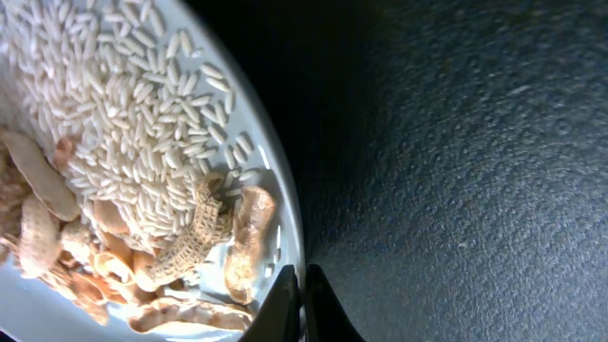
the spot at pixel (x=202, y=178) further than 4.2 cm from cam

Yes.

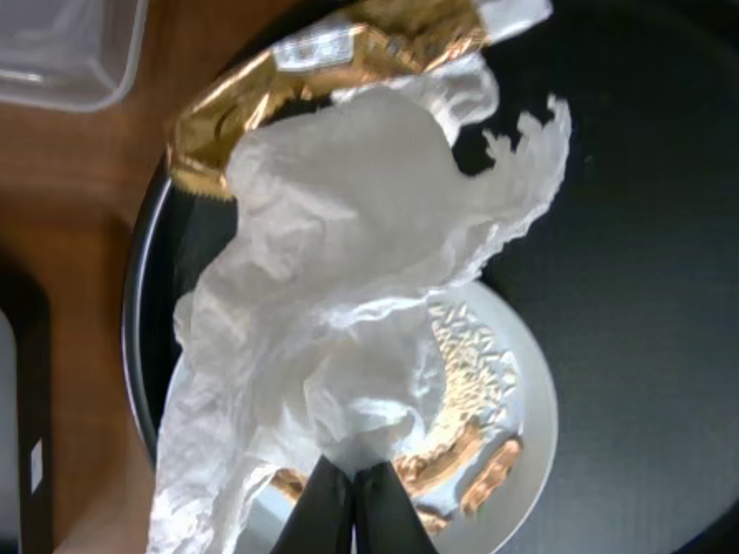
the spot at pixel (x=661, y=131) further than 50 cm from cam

No.

